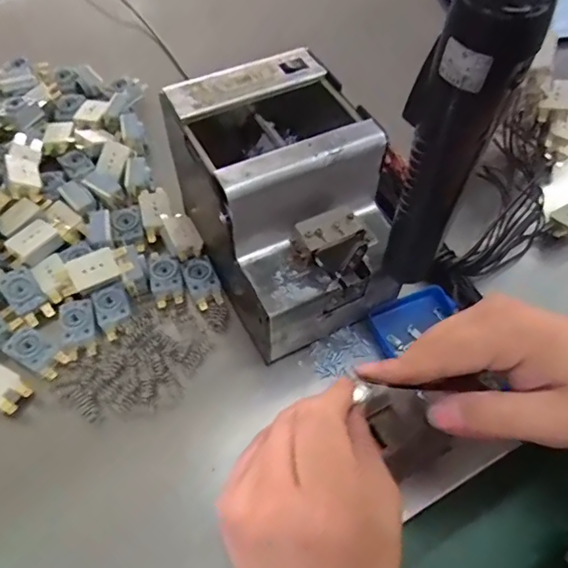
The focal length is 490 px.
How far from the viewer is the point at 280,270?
350mm

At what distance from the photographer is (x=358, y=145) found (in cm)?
33.1

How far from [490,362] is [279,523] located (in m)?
0.124

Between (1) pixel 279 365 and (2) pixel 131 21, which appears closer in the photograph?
(1) pixel 279 365

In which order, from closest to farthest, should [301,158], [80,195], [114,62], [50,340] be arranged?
[301,158] < [50,340] < [80,195] < [114,62]

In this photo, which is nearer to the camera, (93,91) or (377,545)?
(377,545)

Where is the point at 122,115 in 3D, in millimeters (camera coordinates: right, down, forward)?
(-174, -182, 525)

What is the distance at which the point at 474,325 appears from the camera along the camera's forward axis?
0.233 m

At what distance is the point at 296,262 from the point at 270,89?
0.428 ft

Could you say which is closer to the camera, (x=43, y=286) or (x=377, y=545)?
(x=377, y=545)

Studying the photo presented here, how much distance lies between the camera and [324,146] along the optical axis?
12.90 inches

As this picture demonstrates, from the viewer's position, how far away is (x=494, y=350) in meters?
0.231

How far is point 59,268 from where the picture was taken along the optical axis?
42.5cm

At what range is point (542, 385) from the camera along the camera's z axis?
0.234 metres

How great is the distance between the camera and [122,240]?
44.1 centimetres

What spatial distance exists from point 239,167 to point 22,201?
24.4 cm

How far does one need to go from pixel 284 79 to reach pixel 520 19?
0.214m

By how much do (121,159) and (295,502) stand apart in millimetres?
398

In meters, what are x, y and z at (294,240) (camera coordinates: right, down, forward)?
(0.007, -0.031, 0.347)

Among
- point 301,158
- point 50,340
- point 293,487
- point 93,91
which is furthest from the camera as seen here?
point 93,91

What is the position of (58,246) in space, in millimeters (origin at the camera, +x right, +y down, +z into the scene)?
(-202, -33, 435)

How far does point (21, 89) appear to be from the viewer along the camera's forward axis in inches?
21.54

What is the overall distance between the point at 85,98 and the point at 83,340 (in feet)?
0.986
